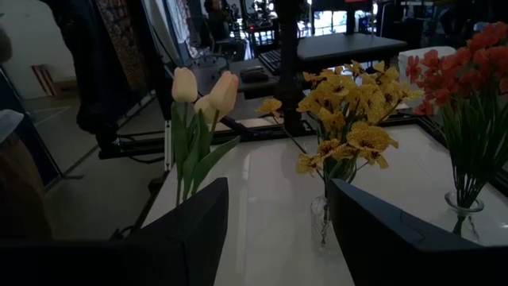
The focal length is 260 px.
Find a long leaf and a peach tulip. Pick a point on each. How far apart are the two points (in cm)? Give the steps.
Long leaf: pixel (207, 163), depth: about 31.8 cm
Peach tulip: pixel (184, 90), depth: about 32.1 cm
Difference across the image: about 9.5 cm
Depth difference = 32.1 - 31.8 = 0.3 cm
Distance = sqrt(difference across the image^2 + depth difference^2) = sqrt(9.5^2 + 0.3^2) = 9.5 cm
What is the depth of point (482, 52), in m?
0.293
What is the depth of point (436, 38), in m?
3.918
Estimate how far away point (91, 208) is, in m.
1.916
